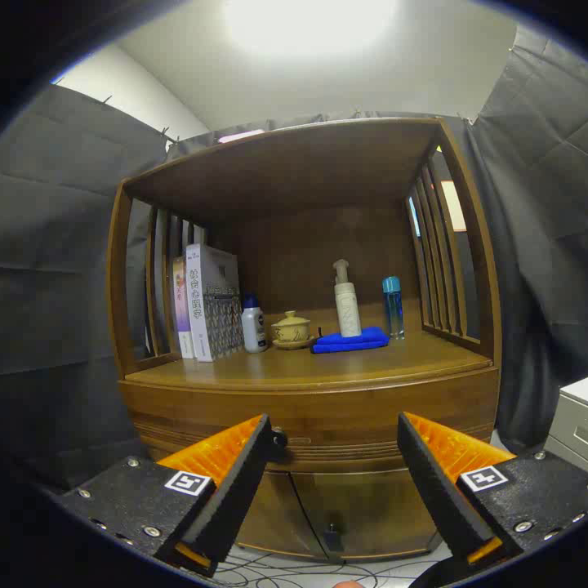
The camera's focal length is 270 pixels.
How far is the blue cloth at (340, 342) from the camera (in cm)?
46.8
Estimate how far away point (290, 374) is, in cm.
33.5
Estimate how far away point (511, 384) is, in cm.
94.7
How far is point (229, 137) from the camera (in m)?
1.19
